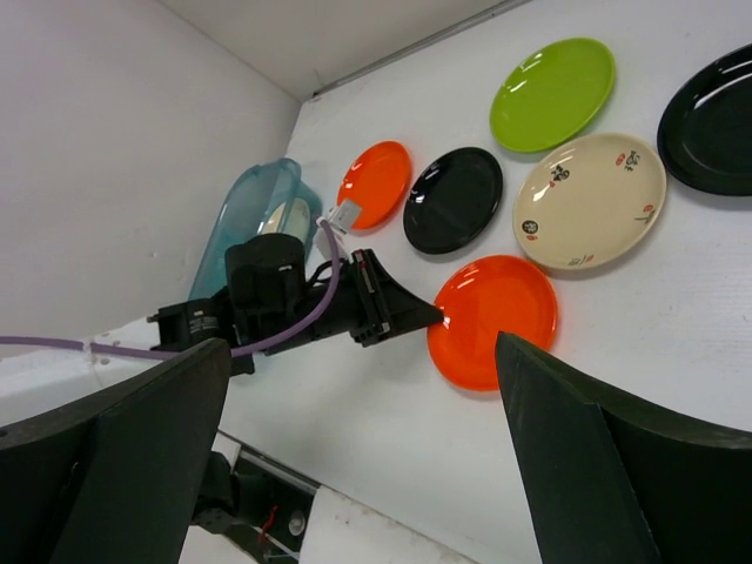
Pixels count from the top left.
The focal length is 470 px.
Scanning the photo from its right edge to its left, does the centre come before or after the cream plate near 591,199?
After
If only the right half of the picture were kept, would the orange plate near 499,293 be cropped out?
No
